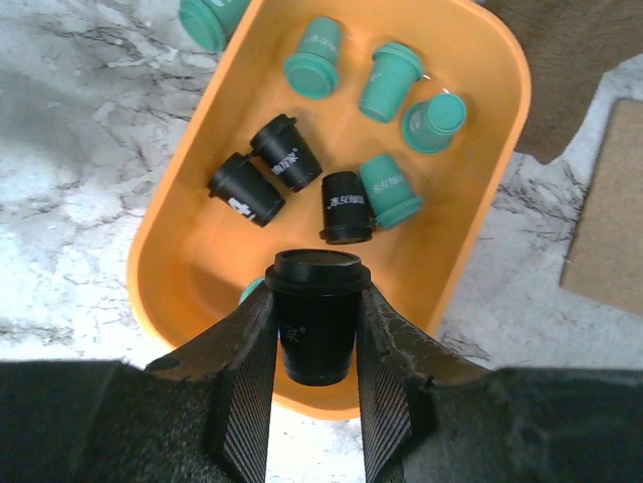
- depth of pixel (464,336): 28 cm
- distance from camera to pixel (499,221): 29 cm
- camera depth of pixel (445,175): 27 cm
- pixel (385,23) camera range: 26 cm
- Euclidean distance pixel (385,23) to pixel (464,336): 22 cm
